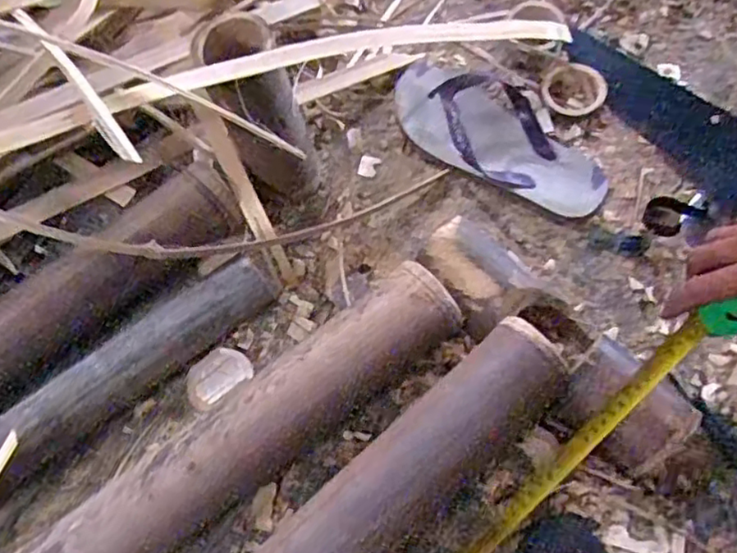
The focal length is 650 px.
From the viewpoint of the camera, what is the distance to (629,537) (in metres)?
0.563

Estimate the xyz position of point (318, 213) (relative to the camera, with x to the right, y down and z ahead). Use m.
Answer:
(-0.053, -0.068, 0.701)

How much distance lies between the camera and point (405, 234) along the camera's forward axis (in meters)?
0.714

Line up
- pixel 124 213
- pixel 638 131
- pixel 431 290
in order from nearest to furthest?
1. pixel 431 290
2. pixel 124 213
3. pixel 638 131

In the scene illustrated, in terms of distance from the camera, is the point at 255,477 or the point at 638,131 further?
the point at 638,131

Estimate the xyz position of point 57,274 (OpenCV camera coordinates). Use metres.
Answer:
(-0.299, -0.002, 0.627)

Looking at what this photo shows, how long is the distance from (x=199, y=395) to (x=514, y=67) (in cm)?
50.3

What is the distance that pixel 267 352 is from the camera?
25.51 inches

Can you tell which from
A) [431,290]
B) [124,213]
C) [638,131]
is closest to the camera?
[431,290]

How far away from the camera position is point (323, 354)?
0.585 meters

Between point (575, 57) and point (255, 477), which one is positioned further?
point (575, 57)

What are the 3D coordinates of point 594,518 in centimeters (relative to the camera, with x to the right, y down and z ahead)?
(19.8, 21.2, 57.0)

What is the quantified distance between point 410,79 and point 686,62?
12.60 inches

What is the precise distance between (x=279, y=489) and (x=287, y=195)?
0.977 feet

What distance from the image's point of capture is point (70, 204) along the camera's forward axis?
0.640 m

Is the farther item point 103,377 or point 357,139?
point 357,139

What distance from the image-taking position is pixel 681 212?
2.210ft

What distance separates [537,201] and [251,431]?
1.226ft

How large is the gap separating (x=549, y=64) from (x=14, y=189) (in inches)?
22.79

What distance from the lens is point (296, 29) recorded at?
0.650 m

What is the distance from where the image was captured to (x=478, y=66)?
773mm

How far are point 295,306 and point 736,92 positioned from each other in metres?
0.540

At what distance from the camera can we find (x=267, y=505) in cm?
60.0
